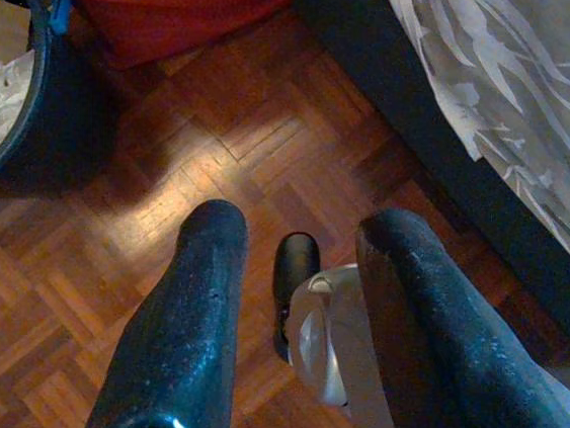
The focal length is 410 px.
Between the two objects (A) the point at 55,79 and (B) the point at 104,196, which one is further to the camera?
(B) the point at 104,196

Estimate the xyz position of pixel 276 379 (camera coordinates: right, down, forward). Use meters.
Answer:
(-0.015, 0.262, 0.651)

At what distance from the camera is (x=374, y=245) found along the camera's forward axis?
3.68 inches

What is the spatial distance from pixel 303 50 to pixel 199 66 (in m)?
0.167

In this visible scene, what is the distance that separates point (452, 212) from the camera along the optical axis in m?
0.658

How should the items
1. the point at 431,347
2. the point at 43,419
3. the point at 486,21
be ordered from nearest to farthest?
the point at 431,347 → the point at 486,21 → the point at 43,419

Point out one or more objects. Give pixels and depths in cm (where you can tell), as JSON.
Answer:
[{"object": "dark bin", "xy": [18, 113]}, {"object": "parquet floor", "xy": [198, 144], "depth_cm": 64.6}]

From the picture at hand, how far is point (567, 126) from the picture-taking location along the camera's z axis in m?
0.356

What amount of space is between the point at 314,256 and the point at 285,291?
73 mm

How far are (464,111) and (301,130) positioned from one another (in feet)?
0.891

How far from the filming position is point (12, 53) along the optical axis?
46.2 centimetres

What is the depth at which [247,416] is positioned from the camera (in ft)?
2.135

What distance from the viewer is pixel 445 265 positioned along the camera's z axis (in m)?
0.075

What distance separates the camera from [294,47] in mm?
650

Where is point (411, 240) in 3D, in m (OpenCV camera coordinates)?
(0.025, 0.005, 0.084)

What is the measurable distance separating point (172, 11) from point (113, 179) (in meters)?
0.272

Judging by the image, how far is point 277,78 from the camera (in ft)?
2.130
